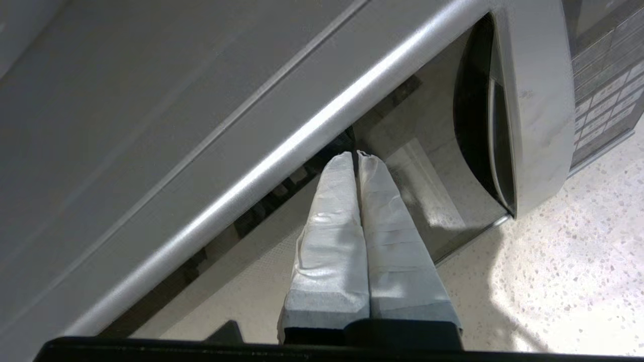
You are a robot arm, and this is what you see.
From this vantage point, how far off is pixel (482, 324)? Give it in centimeters. No need to be exact. Don't use digits.
Answer: twenty-nine centimetres
What depth would a depth sensor at the camera report for pixel (573, 250)? Give it in centimeters. No need to be exact. Don't use digits.
Answer: twenty-eight centimetres
Quick one: depth of pixel (623, 293)? Give it in centimeters. No need to be exact. Don't use digits.
Answer: twenty-six centimetres
How far away from the viewer does pixel (565, 324) sit? Give it in centimeters. No need to be exact. Don't use digits.
Answer: twenty-seven centimetres
Work out how far pixel (623, 293) is from pixel (573, 250). Give it in centimeters. No need to be exact. Don't use digits.
Answer: four centimetres
